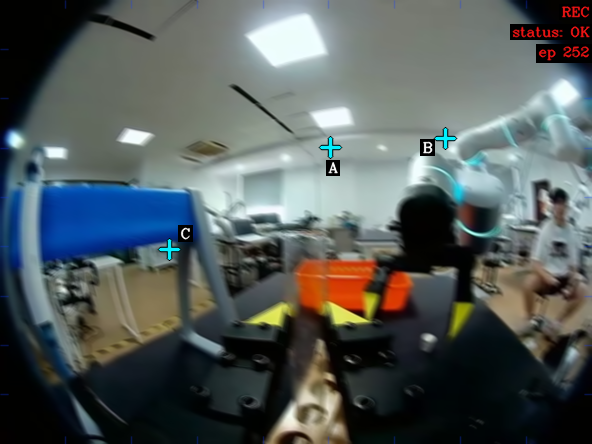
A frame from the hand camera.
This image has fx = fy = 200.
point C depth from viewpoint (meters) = 3.66
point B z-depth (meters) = 2.89
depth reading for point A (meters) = 4.09
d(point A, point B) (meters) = 2.55
